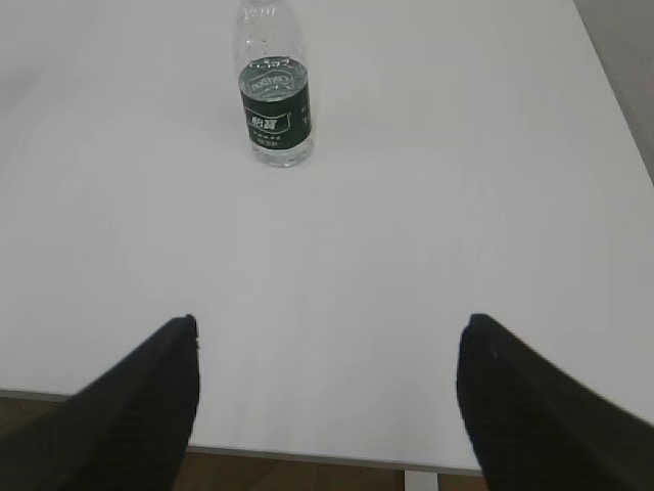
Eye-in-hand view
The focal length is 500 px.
**Question:** Tell me the gap between the fingertips and the bottle at pixel (x=269, y=46).
**Answer:** It's 0.312 meters.

